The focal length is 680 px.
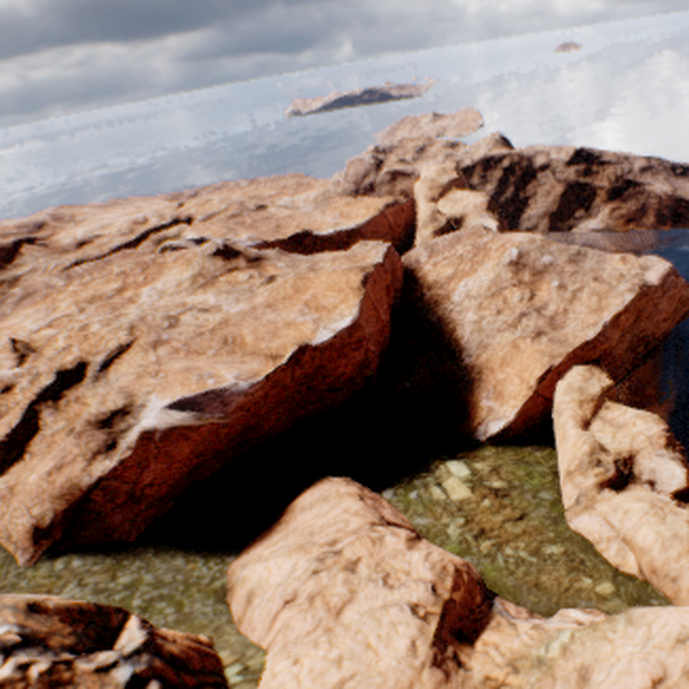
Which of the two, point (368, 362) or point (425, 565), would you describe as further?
point (368, 362)

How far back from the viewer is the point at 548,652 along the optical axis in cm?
2368

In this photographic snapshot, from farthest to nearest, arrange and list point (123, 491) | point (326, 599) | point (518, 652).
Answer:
point (123, 491), point (326, 599), point (518, 652)

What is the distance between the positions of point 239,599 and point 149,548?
6878mm

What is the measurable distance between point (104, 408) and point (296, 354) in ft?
36.2

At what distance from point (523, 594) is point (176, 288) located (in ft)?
141

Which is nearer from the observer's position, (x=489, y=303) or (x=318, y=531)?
(x=318, y=531)

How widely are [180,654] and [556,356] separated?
31.3 m

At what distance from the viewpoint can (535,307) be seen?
178ft

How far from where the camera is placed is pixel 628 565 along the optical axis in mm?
31974

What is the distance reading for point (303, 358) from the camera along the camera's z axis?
145 feet

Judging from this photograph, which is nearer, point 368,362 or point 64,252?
point 368,362

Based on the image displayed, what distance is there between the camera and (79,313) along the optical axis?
62.1 meters

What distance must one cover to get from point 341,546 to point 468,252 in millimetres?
40782

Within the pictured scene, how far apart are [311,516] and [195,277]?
3364 centimetres

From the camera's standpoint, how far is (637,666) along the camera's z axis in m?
20.1

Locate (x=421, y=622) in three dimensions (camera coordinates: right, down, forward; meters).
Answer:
(3.11, 10.94, 25.83)

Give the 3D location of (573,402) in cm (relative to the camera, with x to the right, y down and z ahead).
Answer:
(1507, 381, 4207)

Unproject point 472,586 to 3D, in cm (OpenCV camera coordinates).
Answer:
(551, 1034, 2773)

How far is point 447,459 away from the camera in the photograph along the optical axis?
43569 millimetres

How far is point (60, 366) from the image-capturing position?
4719 centimetres

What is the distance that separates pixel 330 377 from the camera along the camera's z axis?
155ft

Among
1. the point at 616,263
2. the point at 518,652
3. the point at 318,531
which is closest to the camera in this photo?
the point at 518,652
